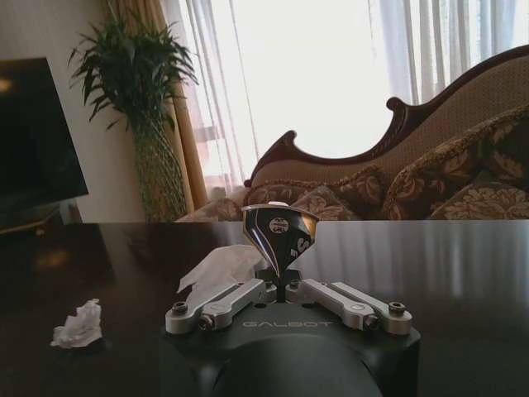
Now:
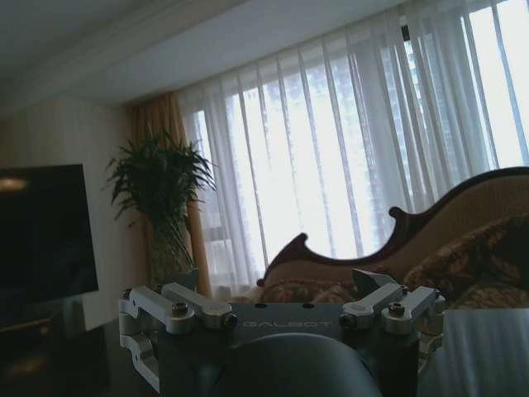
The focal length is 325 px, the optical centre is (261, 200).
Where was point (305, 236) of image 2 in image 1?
[294, 133]
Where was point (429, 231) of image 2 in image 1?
[429, 125]
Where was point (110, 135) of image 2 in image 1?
[77, 21]
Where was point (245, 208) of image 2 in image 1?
[236, 103]
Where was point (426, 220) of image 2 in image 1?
[429, 111]
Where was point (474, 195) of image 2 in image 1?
[490, 80]
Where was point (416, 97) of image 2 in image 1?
out of view
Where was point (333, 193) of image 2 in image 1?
[331, 83]
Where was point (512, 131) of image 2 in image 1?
out of view
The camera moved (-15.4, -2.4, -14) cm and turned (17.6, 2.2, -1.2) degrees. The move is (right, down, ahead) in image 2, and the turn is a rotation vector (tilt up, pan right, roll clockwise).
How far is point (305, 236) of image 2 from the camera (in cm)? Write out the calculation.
Same point in image 1: (294, 133)
Lens distortion: small
Without the rotation = (294, 133) rotated by (-17.6, -2.2, 1.2) degrees = (281, 234)
Disparity in x = 281 - 305 = -24 px
Pixels from centre = 281 - 261 = 20 px
Depth = (focal length · move right - pixels from centre · move ahead) / disparity = (325 · (-15.4) - 20 · (-14)) / (-24) = (-5005 - (-280)) / (-24) = -4725 / (-24) = 196.9 cm
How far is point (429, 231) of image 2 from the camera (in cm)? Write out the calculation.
Same point in image 1: (429, 125)
Lens distortion: small
Without the rotation = (429, 125) rotated by (-17.6, -2.2, 1.2) degrees = (411, 230)
Disparity in x = 411 - 429 = -18 px
Pixels from centre = 411 - 261 = 150 px
Depth = (focal length · move right - pixels from centre · move ahead) / disparity = (325 · (-15.4) - 150 · (-14)) / (-18) = (-5005 - (-2100)) / (-18) = -2905 / (-18) = 161.4 cm
